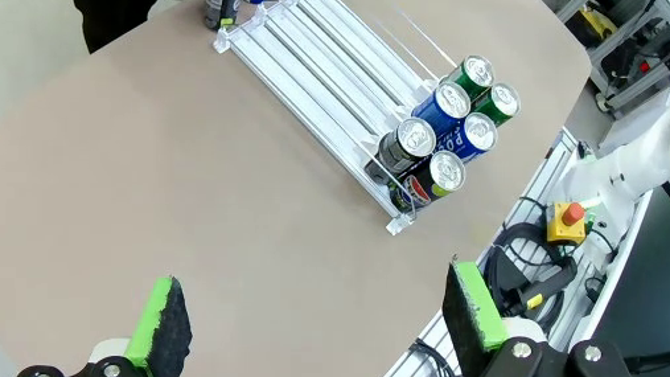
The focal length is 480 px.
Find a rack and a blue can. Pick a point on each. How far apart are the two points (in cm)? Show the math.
Rack: at (316, 54), depth ~ 72.5 cm
Blue can: at (446, 106), depth ~ 57.9 cm
Difference across the image ~ 17.8 cm
Depth difference = 72.5 - 57.9 = 14.6 cm
Total distance = sqrt(difference across the image**2 + depth difference**2) = sqrt(17.8**2 + 14.6**2) = 23.0 cm
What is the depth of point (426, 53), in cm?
79.1
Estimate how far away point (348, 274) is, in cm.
61.2
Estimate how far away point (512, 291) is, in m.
0.807
